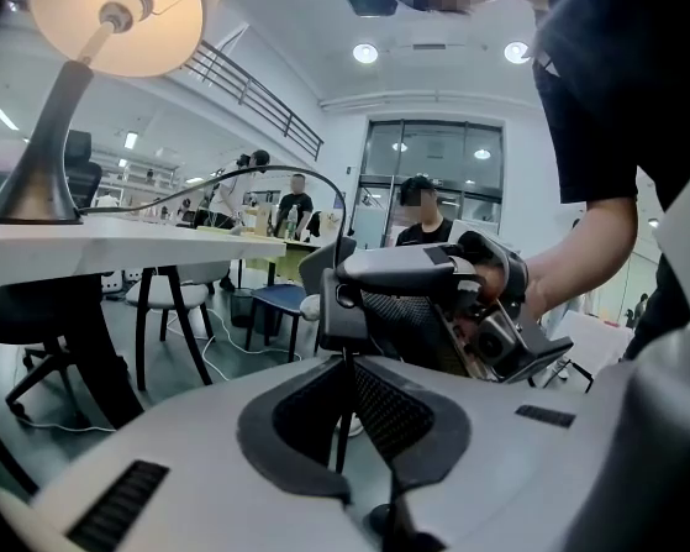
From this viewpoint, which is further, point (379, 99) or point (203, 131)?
point (379, 99)

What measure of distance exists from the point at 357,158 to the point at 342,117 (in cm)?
145.0

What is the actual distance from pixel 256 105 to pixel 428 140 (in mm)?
3917

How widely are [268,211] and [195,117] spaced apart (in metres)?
2.42

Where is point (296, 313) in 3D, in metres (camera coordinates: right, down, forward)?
(-0.224, 0.174, 0.853)

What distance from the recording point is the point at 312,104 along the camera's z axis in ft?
12.24

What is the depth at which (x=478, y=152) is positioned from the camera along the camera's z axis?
10.757ft

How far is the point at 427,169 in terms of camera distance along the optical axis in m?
3.79

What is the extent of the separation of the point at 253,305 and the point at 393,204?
13.319 ft

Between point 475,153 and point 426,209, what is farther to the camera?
point 475,153

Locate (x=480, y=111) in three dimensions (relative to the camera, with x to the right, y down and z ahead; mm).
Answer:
(3083, -3673, 2763)

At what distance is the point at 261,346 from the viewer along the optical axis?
3.812ft

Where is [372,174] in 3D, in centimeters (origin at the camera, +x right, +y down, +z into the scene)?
(68.5, -254.7, 430.0)

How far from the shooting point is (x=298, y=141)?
3.74 metres

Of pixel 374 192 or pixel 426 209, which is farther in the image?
pixel 374 192

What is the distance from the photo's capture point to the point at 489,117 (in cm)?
274.4

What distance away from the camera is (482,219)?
3428 millimetres

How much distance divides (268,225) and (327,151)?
4.24m

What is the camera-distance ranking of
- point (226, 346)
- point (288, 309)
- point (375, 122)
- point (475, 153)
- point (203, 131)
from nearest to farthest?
1. point (288, 309)
2. point (226, 346)
3. point (203, 131)
4. point (475, 153)
5. point (375, 122)

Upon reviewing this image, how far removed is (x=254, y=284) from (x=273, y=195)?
3999mm

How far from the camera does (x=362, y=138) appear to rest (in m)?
4.02

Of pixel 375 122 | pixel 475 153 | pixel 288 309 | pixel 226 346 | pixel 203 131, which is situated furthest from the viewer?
pixel 375 122

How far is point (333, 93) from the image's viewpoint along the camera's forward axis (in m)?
3.71
